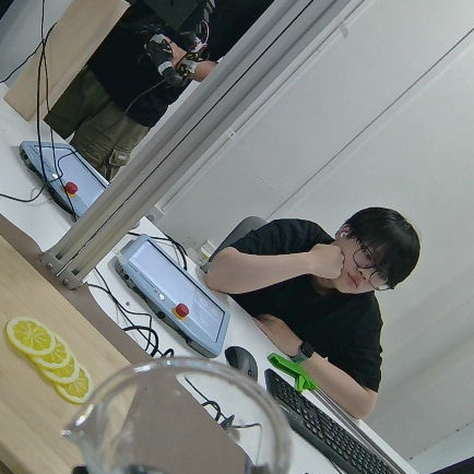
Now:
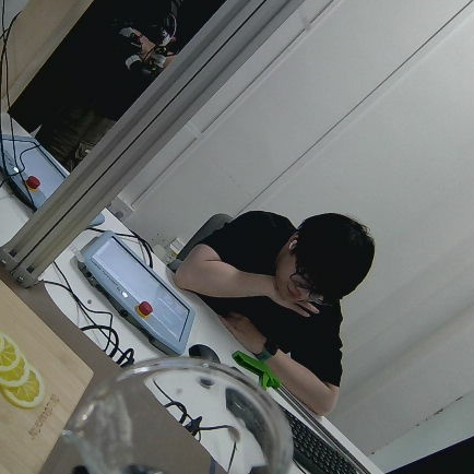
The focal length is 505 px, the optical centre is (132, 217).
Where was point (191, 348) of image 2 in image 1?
[227, 350]
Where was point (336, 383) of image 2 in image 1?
[375, 388]
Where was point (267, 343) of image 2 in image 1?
[302, 346]
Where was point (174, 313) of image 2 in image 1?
[209, 315]
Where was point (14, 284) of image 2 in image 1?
[61, 286]
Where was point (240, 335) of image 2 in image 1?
[275, 338]
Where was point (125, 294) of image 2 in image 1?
[161, 296]
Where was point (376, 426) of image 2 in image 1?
[414, 431]
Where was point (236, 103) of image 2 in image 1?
[266, 105]
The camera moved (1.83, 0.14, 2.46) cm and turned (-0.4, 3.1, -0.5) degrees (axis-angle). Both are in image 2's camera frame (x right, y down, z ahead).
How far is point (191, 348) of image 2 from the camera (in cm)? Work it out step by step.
Same point in image 1: (227, 350)
Lens distortion: small
With the camera's turn undone = (227, 350) rotated by (0.4, -3.1, 0.5) degrees = (198, 346)
Parallax in x = 198 - 191 = 7 px, too small to triangulate
Depth ≈ 112.5 cm
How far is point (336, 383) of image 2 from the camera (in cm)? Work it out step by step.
Same point in image 1: (375, 388)
Lens distortion: small
With the camera's turn undone = (375, 388) rotated by (0.4, -3.1, 0.5) degrees = (340, 382)
Parallax in x = 340 - 336 = 4 px, too small to triangulate
Depth ≈ 139.7 cm
